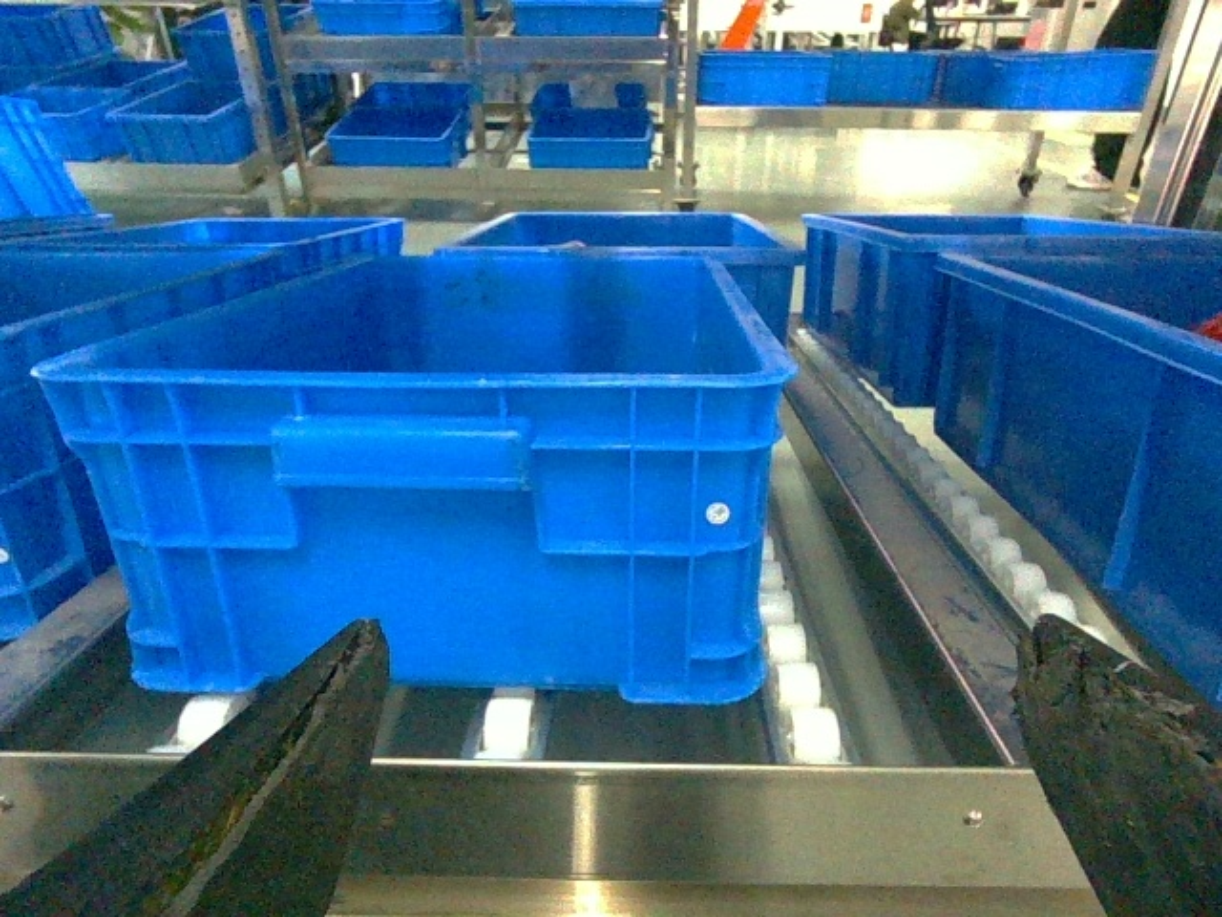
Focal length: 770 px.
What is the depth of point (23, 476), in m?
0.408
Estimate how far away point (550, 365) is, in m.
0.739
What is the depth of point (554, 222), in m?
1.115
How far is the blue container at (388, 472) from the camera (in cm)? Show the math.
True size ~ 29.8 cm
Opposite edges: (86, 465), (766, 481)
Size in the image = sqrt((766 - 86)**2 + (481 - 465)**2) = 680 px
Depth = focal length * true size / size in the image = 770 * 29.8 / 680 = 33.7 cm
